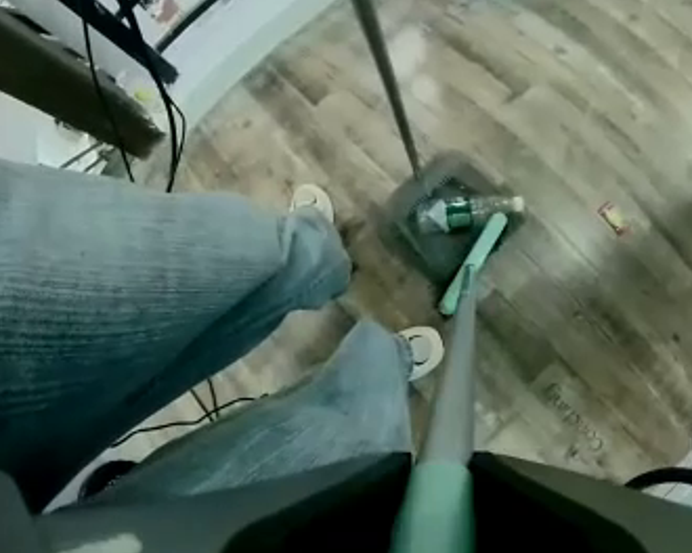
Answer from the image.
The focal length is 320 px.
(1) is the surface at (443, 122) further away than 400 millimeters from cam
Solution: yep
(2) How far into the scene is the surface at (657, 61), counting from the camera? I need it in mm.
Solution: 580 millimeters
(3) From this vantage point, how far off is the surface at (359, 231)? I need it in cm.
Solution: 82.2 centimeters
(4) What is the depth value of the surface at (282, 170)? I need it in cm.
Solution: 93.4 centimeters
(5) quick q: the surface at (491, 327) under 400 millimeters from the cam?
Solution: nope
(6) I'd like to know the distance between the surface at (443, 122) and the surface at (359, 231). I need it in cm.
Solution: 37.0 centimeters
